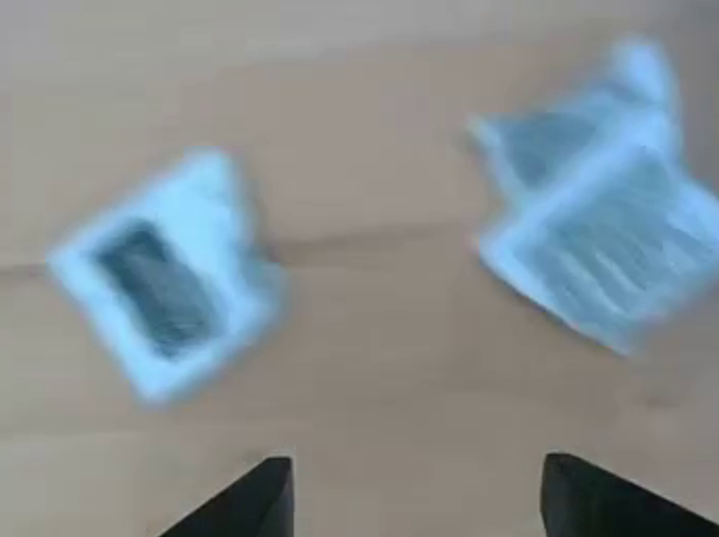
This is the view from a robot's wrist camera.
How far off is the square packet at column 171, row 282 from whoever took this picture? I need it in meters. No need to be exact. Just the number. 0.18
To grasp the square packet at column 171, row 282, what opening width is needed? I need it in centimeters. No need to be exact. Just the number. 5
